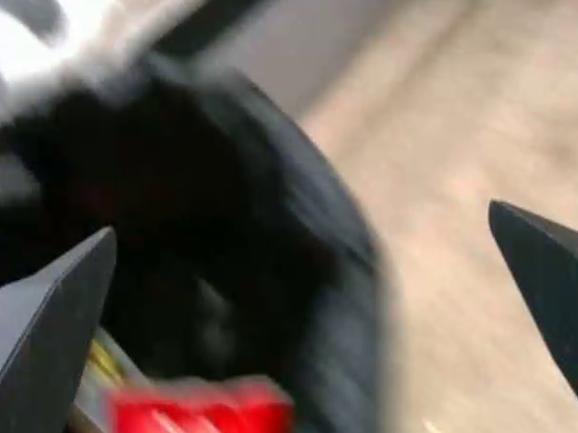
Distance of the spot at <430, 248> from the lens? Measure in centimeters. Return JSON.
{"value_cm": 65.7}
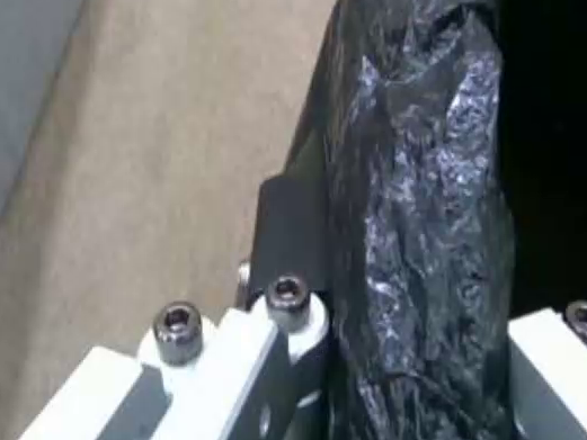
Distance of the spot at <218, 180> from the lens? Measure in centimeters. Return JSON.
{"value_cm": 55.4}
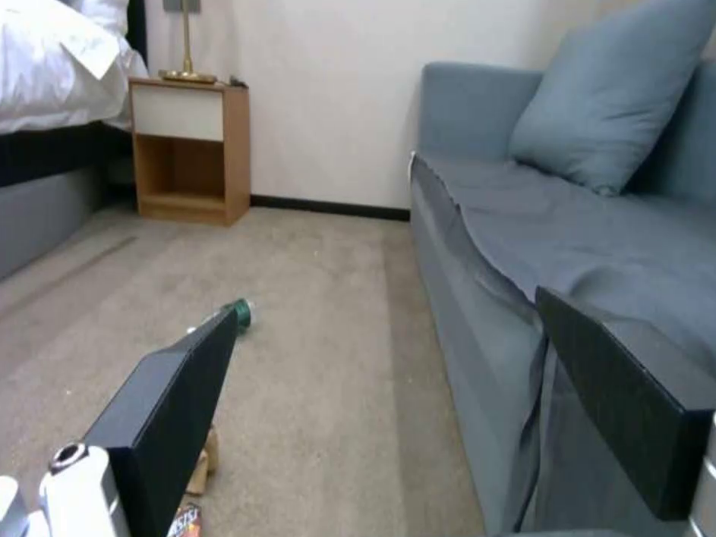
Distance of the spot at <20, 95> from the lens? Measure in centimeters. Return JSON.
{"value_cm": 102.1}
